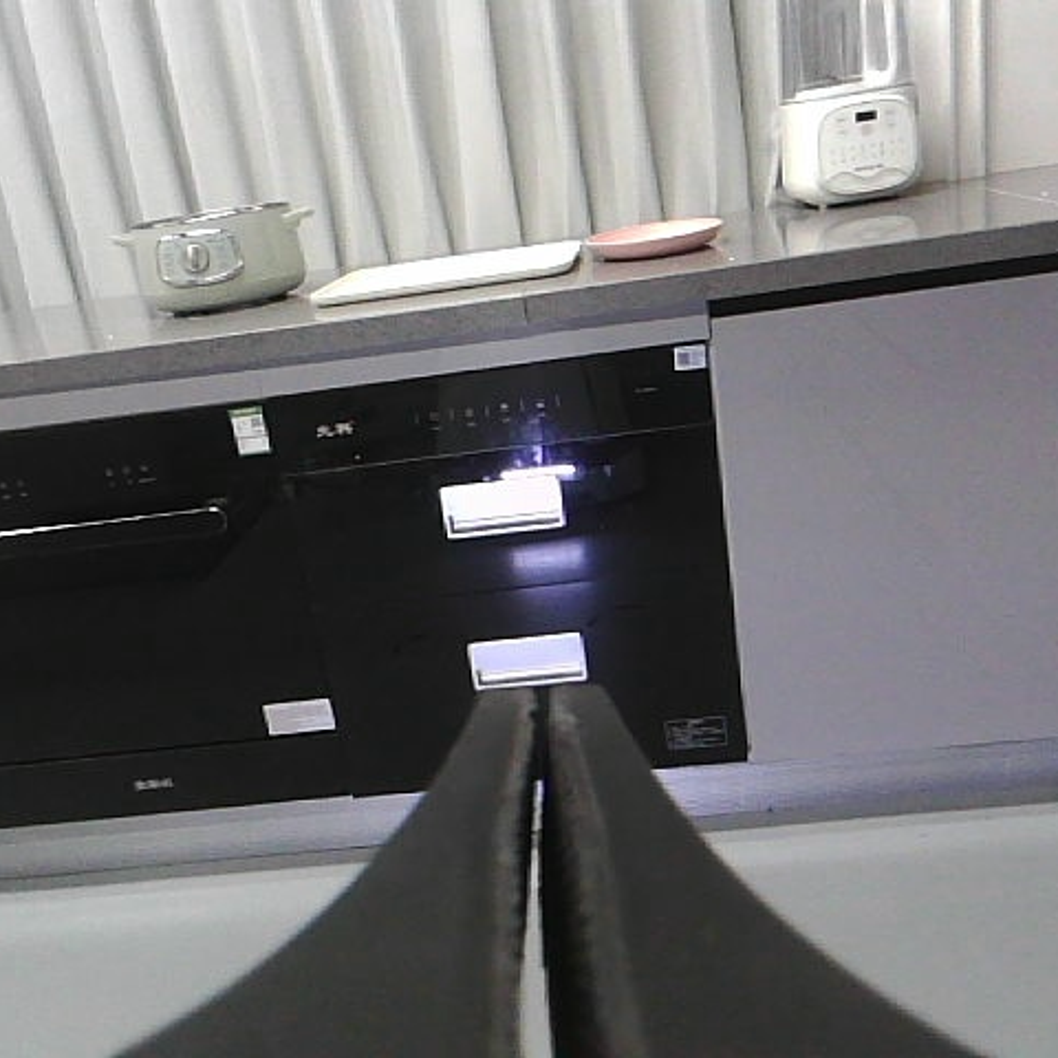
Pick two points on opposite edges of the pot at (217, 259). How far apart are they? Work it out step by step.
Physical size: about 23.9 cm
Edges: (137, 273), (300, 245)
Apparent size = sqrt((300 - 137)^2 + (273 - 245)^2) = 165 px
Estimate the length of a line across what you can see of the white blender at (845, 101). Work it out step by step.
Physical size: about 20.0 cm
Edges: (780, 104), (914, 99)
Apparent size = sqrt((914 - 780)^2 + (104 - 99)^2) = 134 px
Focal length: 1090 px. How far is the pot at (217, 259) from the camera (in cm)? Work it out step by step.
Depth = focal length * physical size / apparent size = 1090 * 23.9 / 165 = 157.9 cm
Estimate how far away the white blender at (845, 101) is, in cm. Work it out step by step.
Depth = focal length * physical size / apparent size = 1090 * 20.0 / 134 = 162.7 cm
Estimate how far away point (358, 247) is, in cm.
199.4
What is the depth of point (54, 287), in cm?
207.2
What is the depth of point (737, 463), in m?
1.431
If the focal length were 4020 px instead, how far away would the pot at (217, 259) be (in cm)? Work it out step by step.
Depth = focal length * physical size / apparent size = 4020 * 23.9 / 165 = 582.3 cm
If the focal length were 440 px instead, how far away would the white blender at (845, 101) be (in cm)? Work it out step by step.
Depth = focal length * physical size / apparent size = 440 * 20.0 / 134 = 65.7 cm
